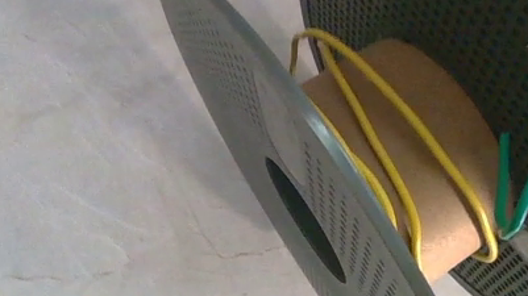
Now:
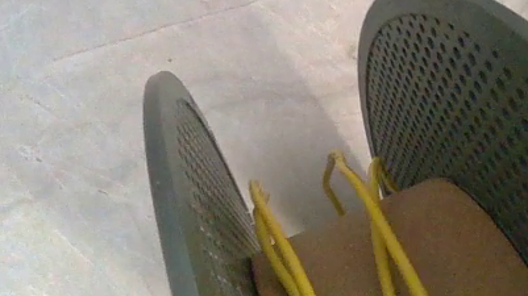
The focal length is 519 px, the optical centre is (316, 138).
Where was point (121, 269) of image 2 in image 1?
[136, 173]
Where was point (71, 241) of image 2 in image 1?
[94, 146]
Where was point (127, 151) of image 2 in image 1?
[147, 73]
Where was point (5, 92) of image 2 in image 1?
[43, 13]
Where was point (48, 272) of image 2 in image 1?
[70, 172]
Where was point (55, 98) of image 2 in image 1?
[88, 22]
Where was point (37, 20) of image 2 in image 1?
out of view
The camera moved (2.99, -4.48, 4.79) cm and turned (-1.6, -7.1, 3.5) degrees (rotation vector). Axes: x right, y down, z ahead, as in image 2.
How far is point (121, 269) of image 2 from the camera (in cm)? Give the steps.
Match in image 1: (136, 173)
Lens distortion: small
Without the rotation = (136, 173) rotated by (1.6, 7.1, -3.5) degrees = (208, 166)
Disparity in y = 166 − 269 = -103 px
Pixels from centre = 166 − 138 = 28 px
Depth = (focal length × move down − pixels from centre × move ahead) / disparity = (519 × (-4.48) − 28 × 4.79) / (-103) = (-2325.12 − 134.12) / (-103) = -2459.24 / (-103) = 23.9 cm
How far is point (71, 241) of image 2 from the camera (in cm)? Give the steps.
Match in image 1: (94, 146)
Lens distortion: small
Without the rotation = (94, 146) rotated by (1.6, 7.1, -3.5) degrees = (167, 143)
Disparity in y = 143 − 241 = -98 px
Pixels from centre = 143 − 138 = 5 px
Depth = (focal length × move down − pixels from centre × move ahead) / disparity = (519 × (-4.48) − 5 × 4.79) / (-98) = (-2325.12 − 23.95) / (-98) = -2349.07 / (-98) = 24.0 cm
